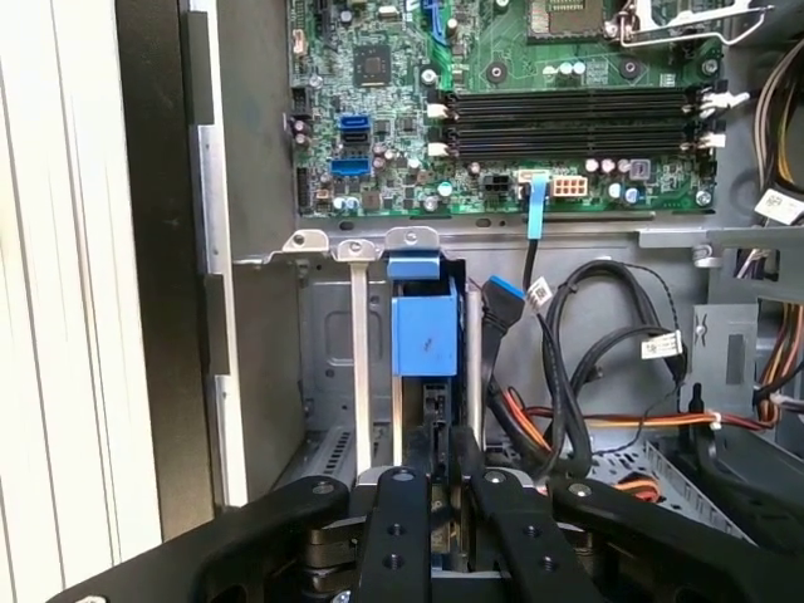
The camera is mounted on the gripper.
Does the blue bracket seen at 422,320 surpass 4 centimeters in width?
no
